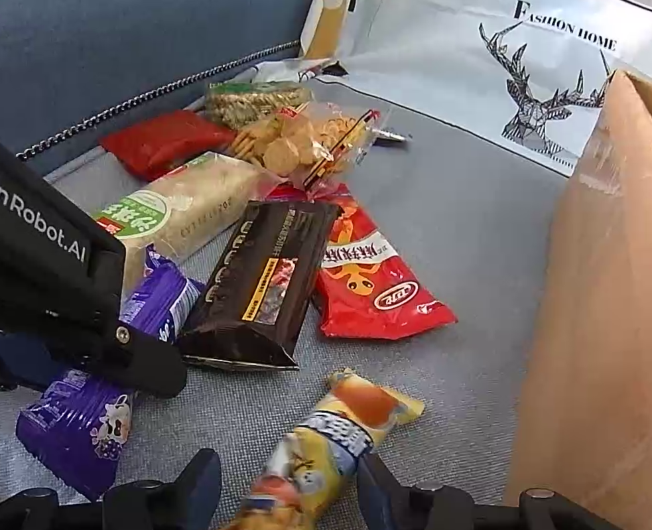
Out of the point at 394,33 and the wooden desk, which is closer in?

not in frame

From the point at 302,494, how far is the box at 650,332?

10.3 centimeters

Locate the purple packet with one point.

87,426

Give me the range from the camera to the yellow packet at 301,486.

12.7 centimeters

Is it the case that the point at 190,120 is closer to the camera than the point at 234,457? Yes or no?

no

